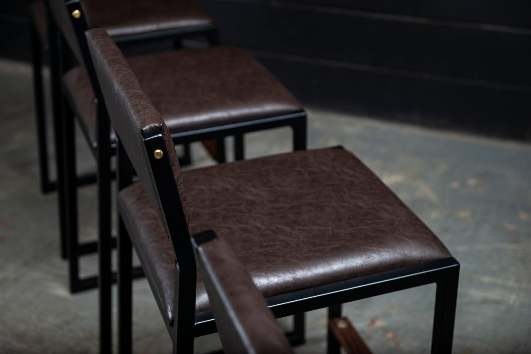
Which is more close to camera, the brown vinyl backrest at pixel [131, 112] or the brown leather seat cushion at pixel [287, 223]?
brown vinyl backrest

What's the depth to the point at [501, 285]? Answer in metres. Number only.
2.51

How far does the point at [369, 193] lie from the point of view of this shot? Answer in metres. Number only.
1.81

i need the depth for the point at [203, 110]
Answer in metres. Number only.
2.06

How far into the scene is the point at [112, 61], counting from the camera? Answer in metres. Number only.
1.61

